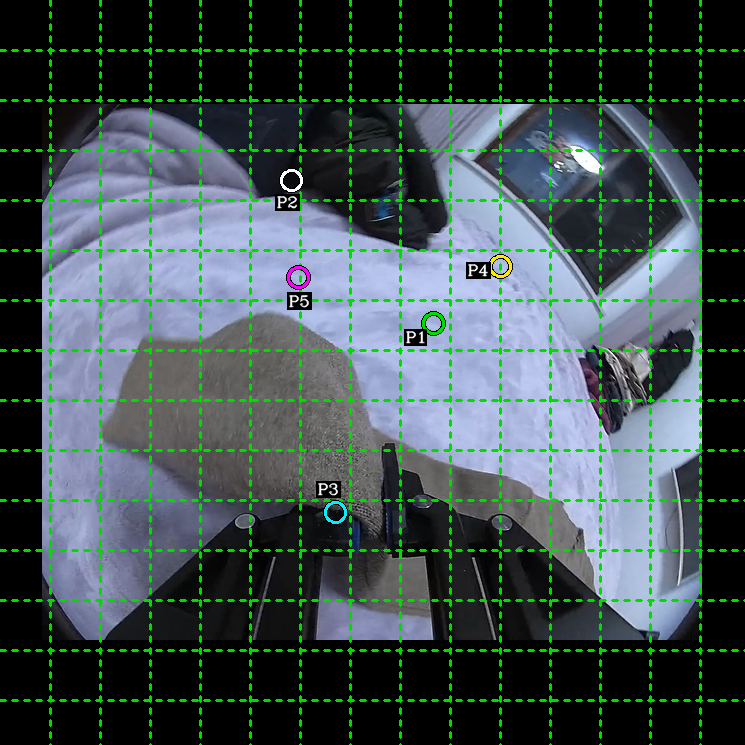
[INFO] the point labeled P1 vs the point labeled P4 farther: The point labeled P4.
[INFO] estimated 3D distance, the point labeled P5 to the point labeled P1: 184 millimetres.
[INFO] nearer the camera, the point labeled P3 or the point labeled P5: The point labeled P3.
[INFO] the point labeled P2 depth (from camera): 351 millimetres.
